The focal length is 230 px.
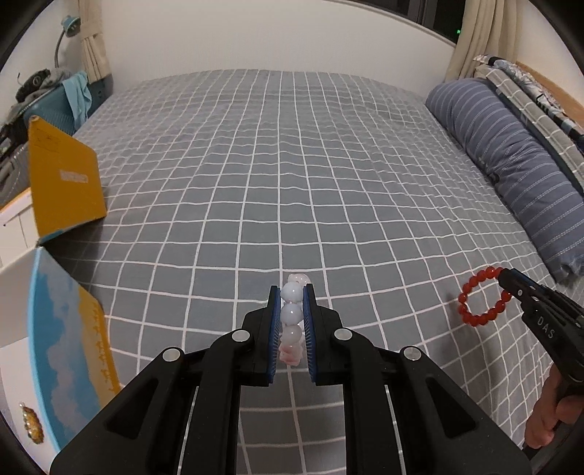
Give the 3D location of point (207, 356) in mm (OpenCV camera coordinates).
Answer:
(-26, 37, 60)

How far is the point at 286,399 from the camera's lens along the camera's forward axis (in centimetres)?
15.9

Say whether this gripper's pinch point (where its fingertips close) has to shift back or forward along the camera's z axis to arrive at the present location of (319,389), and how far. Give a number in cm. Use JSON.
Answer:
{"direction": "forward", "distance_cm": 3.5}

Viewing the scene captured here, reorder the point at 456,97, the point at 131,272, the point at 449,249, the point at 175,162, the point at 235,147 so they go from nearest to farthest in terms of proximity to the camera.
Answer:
the point at 131,272 → the point at 449,249 → the point at 175,162 → the point at 235,147 → the point at 456,97

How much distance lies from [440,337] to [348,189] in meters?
0.266

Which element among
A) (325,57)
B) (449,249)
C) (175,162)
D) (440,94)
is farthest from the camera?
(325,57)

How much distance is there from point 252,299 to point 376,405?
0.619ft

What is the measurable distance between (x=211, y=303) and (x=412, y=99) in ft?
3.459

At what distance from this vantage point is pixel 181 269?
23.3 centimetres

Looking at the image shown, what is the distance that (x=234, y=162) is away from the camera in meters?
0.383

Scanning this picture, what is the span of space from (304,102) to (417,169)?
400 millimetres

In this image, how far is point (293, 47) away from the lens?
0.676 metres

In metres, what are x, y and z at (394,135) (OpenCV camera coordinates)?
(0.303, -0.303, 0.553)

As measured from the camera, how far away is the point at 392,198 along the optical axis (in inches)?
14.29

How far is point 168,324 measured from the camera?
18.8 centimetres

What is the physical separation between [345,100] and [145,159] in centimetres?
63.3

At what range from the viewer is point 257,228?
0.284m

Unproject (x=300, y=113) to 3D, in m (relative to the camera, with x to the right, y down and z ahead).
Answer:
(0.029, -0.353, 0.560)

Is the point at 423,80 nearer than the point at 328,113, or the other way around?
the point at 328,113

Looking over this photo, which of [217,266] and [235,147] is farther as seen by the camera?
[235,147]

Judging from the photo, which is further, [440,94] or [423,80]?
[423,80]

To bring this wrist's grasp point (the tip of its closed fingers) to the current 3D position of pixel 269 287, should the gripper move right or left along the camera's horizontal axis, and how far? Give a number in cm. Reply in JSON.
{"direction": "left", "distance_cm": 2.2}

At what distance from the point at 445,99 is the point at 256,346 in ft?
3.260

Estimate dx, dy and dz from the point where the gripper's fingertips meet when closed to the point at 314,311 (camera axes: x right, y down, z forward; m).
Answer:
(0.010, -0.005, -0.042)

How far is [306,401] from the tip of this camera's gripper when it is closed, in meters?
0.110

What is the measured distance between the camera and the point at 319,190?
35.1 centimetres

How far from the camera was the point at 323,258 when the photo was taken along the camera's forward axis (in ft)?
0.862
